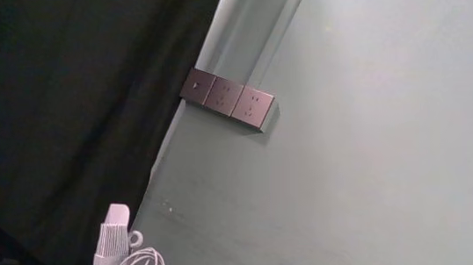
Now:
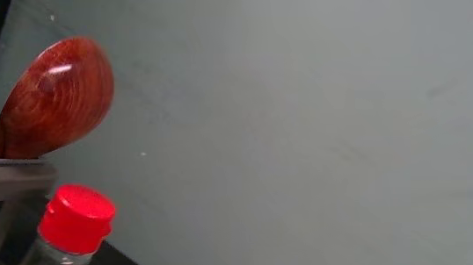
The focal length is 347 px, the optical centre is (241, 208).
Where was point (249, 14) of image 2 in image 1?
[330, 200]
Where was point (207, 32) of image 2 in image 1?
[296, 215]
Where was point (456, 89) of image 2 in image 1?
out of view
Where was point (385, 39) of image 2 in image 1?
[454, 215]
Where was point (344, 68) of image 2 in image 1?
[420, 239]
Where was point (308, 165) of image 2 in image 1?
out of view
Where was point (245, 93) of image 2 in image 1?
[333, 263]
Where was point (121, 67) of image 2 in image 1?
[225, 244]
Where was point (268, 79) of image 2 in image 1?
[352, 250]
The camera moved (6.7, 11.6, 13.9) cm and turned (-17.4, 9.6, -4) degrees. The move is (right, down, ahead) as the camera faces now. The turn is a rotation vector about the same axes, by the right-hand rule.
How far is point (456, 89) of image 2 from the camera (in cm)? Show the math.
Same point in image 1: out of view, so can't triangulate
Depth by eye ≈ 59.6 cm
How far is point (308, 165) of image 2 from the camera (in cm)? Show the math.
Same point in image 1: out of view, so can't triangulate
Depth by eye ≈ 68.2 cm
